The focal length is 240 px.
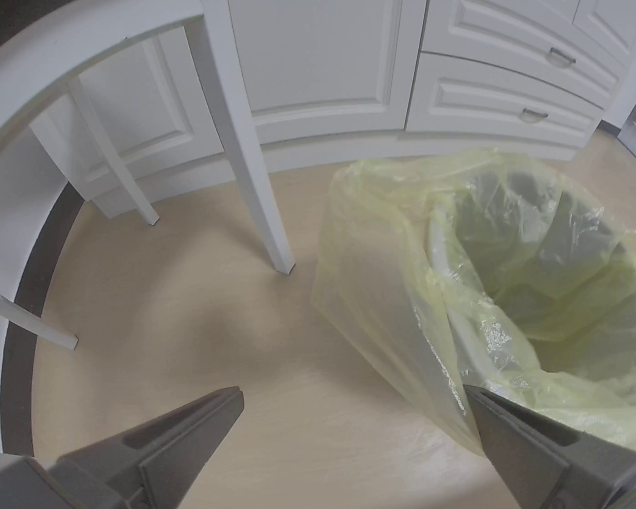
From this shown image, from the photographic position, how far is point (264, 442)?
0.25m

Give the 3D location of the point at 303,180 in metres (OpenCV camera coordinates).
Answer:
(-0.034, -0.171, 0.540)

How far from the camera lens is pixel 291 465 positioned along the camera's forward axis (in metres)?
0.23

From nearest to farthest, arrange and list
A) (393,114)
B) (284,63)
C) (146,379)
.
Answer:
(146,379) → (284,63) → (393,114)

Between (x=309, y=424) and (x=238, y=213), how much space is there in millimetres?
415

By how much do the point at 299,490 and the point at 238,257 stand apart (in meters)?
0.38

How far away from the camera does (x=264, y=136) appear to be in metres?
0.47

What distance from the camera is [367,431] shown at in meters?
0.25

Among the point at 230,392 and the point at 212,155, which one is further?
the point at 212,155

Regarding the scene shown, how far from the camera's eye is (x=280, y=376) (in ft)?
0.99

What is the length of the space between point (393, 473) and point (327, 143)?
0.61m

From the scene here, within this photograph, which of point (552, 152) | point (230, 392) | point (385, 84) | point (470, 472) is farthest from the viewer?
point (552, 152)

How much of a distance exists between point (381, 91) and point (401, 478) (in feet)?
2.15

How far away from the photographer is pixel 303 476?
0.23 metres

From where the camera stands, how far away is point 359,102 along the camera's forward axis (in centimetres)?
43.7

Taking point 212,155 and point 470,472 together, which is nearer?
point 470,472

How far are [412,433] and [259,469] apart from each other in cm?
20.9

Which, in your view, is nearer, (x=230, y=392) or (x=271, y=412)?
(x=230, y=392)

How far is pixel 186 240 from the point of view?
0.47m

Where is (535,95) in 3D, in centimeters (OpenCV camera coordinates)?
(54.5, -43.9, 39.2)

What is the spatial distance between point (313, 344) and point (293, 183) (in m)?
0.36

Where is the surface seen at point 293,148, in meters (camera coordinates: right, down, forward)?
(-0.058, -0.239, 0.516)

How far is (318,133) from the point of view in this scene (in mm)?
485
